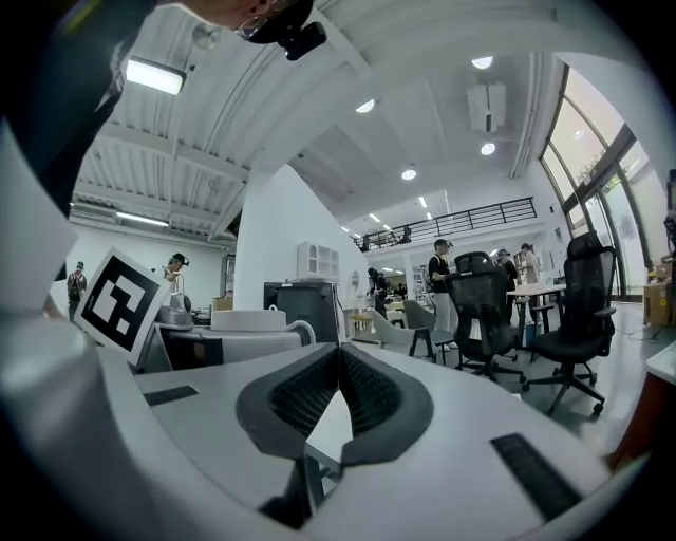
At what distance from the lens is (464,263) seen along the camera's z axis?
39.74 inches

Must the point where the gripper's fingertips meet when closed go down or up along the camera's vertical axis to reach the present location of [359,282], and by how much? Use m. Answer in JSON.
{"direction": "down", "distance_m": 0.428}

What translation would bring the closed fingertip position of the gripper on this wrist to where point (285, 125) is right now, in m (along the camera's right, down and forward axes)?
(-0.509, -1.434, 1.108)

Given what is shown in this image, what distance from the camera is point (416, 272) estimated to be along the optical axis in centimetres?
589.0

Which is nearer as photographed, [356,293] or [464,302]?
[464,302]

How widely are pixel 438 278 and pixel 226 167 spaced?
326.8 centimetres

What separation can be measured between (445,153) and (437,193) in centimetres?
163.8

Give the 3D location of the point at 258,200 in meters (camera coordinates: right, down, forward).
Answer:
(-0.938, -0.777, 1.674)

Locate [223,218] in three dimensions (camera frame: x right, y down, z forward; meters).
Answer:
(-2.315, -0.974, 2.734)

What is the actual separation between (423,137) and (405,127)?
710 millimetres

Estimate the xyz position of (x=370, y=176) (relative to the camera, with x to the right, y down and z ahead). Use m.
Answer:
(1.299, -3.689, 6.003)

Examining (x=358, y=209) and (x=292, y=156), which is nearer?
(x=292, y=156)

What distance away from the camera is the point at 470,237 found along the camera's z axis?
4511mm

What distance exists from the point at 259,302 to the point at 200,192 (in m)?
2.529

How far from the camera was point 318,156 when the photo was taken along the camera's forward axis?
511.4 centimetres

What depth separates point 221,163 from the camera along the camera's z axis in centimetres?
164.5

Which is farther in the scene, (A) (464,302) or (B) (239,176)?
(B) (239,176)

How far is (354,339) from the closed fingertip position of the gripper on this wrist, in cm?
166.6

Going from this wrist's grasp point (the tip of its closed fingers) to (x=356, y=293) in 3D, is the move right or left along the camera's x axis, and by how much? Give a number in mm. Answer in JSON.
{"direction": "right", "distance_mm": 509}

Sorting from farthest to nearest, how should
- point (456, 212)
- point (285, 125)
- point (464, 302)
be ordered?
point (456, 212) → point (285, 125) → point (464, 302)

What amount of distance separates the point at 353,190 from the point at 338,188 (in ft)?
2.255

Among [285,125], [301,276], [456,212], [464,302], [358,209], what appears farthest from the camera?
[358,209]

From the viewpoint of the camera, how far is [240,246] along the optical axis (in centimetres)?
150.8

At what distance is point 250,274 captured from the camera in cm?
150.2

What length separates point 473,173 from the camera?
411.6 cm

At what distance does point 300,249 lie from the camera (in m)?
3.112

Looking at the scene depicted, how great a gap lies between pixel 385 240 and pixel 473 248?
144.20 inches
